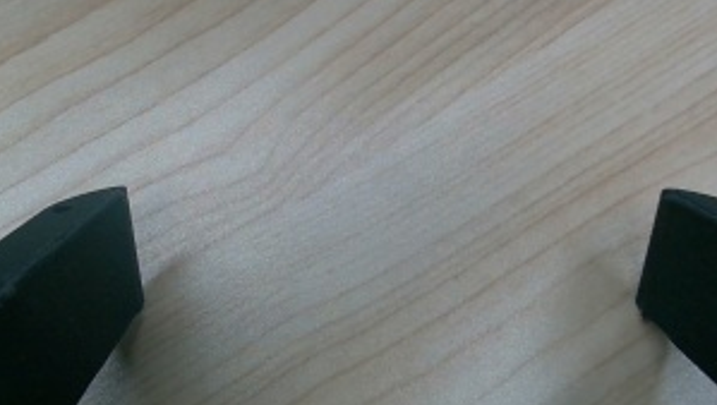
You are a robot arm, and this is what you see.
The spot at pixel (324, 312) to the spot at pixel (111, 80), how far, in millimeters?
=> 94 millimeters
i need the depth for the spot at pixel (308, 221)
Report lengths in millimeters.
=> 137 millimeters
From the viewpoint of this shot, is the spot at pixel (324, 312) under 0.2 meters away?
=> yes
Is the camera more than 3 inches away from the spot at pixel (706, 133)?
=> yes
